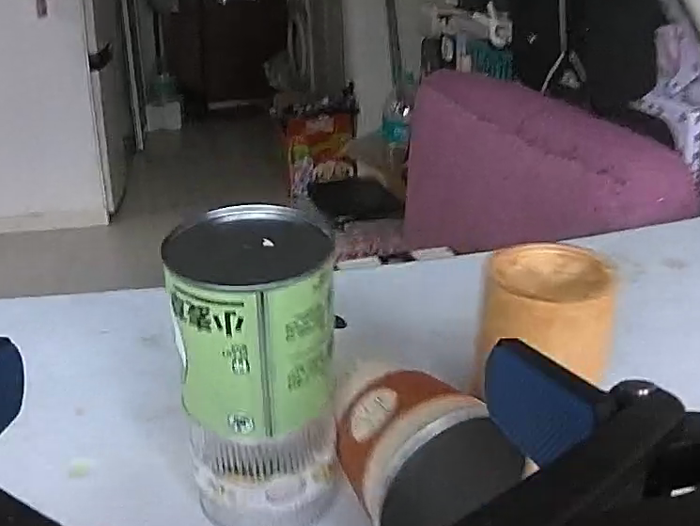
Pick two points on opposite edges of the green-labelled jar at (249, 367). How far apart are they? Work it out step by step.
Actual size ≈ 6.6 cm
Opposite edges: (180, 370), (335, 365)
Apparent size = sqrt((335 - 180)^2 + (370 - 365)^2) = 155 px
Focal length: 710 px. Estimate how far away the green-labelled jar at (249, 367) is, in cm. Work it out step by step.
Distance from the camera = focal length * actual size / apparent size = 710 * 6.6 / 155 = 30.2 cm
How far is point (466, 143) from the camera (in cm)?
113.2
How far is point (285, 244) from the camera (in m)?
0.292
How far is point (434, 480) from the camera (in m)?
0.256
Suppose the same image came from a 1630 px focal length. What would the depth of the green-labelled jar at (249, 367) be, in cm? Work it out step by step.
Distance from the camera = focal length * actual size / apparent size = 1630 * 6.6 / 155 = 69.4 cm
